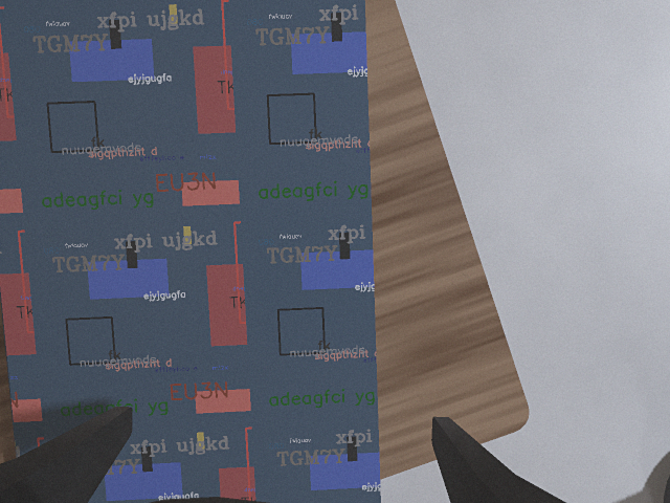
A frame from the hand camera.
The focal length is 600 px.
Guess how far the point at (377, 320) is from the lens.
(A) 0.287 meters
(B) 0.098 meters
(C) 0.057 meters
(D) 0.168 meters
A
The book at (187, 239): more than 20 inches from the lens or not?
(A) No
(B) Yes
A
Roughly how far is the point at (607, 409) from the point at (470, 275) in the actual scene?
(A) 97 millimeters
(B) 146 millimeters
A
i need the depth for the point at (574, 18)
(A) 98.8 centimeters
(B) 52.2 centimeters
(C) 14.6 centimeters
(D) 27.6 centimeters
D
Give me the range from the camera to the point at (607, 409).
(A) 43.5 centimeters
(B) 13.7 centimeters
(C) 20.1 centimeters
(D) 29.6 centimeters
D
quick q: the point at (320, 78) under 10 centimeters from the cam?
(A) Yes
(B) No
B
